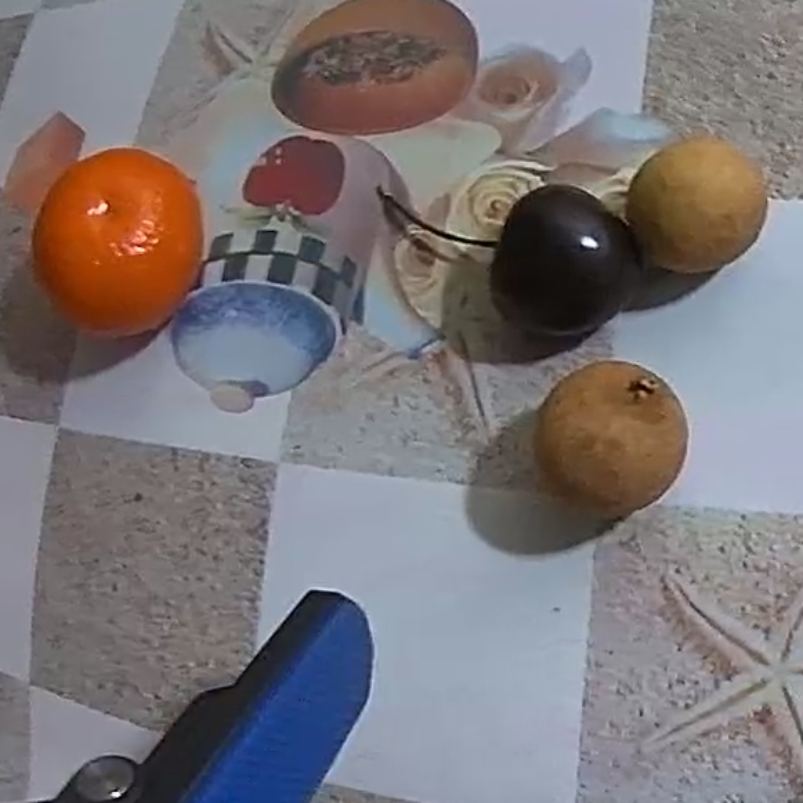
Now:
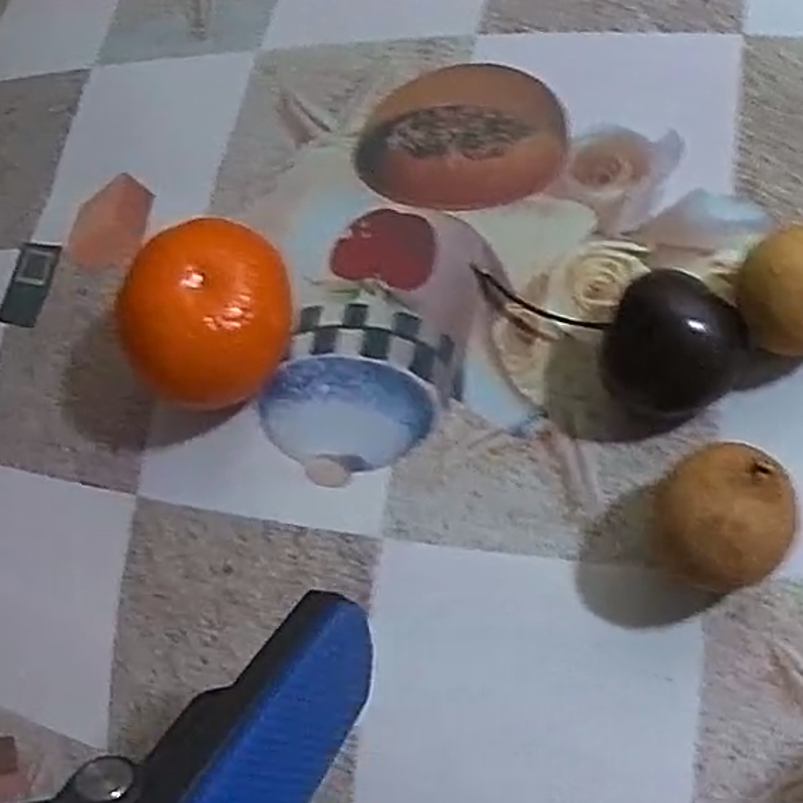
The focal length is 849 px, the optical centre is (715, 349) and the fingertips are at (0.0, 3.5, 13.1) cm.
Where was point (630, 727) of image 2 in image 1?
[517, 659]
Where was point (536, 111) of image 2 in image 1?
[448, 34]
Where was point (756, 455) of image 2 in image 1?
[641, 373]
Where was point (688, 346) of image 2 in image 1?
[579, 263]
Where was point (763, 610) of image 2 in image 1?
[655, 539]
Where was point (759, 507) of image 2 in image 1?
[637, 427]
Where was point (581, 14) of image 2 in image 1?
out of view
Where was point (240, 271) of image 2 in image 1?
[146, 197]
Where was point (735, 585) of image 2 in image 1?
[621, 510]
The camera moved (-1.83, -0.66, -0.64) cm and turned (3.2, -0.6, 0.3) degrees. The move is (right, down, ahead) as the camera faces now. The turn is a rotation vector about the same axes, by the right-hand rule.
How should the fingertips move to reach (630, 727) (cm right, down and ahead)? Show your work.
In image 1: (517, 659)
Lens distortion: noticeable, but triangulation still works here
Without the rotation = (517, 659) rotated by (-3.2, 0.6, -0.3) degrees = (524, 714)
Parallax in x = 524 − 630 = -106 px
Pixels from centre = 524 − 715 = -191 px
Depth = (focal length × move right − pixels from centre × move ahead) / parallax = (849 × (-1.83) − (-191) × (-0.64)) / (-106) = (-1553.67 − 122.24) / (-106) = -1675.91 / (-106) = 15.8 cm
Right of the camera ≈ -1.7 cm
Down from the camera ≈ 7.6 cm
From the fingertips = (right, down, depth) − fingertips = (-1.7, 7.6, 15.8) − (0.0, 3.5, 13.1) = (-1.7, 4.1, 2.7) cm
Between the fingers? no
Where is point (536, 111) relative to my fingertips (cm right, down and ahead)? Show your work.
In image 1: (448, 34)
Lens distortion: too large to triangulate
Estimated depth ≈ 19.1 cm
Right of the camera ≈ -4.2 cm
Down from the camera ≈ -5.6 cm
From the fingertips = (right, down, depth) − fingertips = (-4.2, -5.6, 19.1) − (0.0, 3.5, 13.1) = (-4.2, -9.1, 6.0) cm
Between the fingers? no
